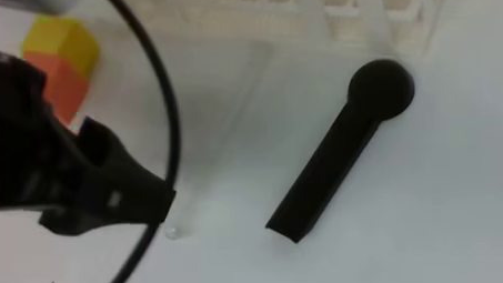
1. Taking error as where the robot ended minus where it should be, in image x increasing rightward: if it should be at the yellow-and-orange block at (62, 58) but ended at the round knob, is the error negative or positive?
positive
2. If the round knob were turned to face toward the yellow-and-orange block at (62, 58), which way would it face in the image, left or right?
left
